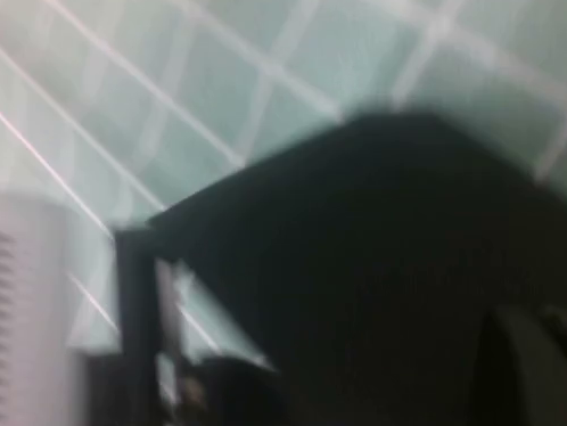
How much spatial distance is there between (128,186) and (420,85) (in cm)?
15.4

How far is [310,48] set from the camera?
23.9 cm

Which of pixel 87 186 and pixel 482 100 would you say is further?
pixel 87 186

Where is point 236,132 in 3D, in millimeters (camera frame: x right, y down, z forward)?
(-18, -31, 268)

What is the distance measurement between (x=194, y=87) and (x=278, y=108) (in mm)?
46

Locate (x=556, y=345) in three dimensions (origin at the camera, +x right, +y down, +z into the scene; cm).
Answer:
(3.9, 1.9, 10.1)

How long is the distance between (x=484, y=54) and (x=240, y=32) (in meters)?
0.097

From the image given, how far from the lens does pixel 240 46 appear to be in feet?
0.857

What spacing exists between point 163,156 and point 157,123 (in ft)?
0.047

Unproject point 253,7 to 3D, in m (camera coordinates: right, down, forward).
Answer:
(-0.011, -0.075, 0.255)

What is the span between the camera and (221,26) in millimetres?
267

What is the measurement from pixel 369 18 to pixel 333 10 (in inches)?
0.59

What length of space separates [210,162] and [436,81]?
104mm

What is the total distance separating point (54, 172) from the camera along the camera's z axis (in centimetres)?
35.5

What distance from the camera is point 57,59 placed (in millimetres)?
341

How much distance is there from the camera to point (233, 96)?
0.266m

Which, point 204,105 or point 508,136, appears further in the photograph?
point 204,105

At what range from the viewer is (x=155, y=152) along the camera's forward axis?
0.985 ft

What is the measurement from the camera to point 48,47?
0.345 metres

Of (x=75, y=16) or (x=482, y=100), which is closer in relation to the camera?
(x=482, y=100)

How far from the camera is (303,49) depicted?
24.2cm
